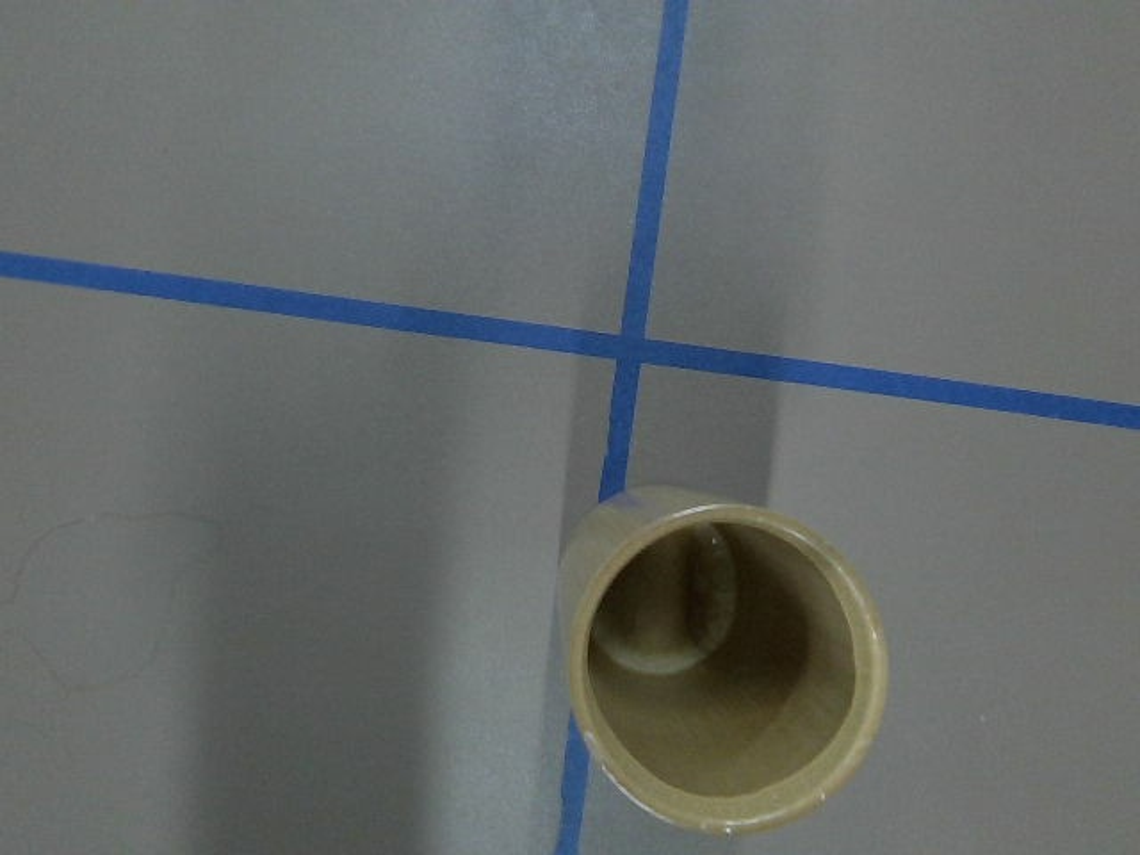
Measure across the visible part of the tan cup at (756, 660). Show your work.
Real size: about 8.2 cm
Edges: (563, 660), (886, 660)
Size in pixels = 886 - 563 = 323 px
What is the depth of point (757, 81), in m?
0.343
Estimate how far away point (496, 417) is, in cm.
33.6
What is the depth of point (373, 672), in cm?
33.3
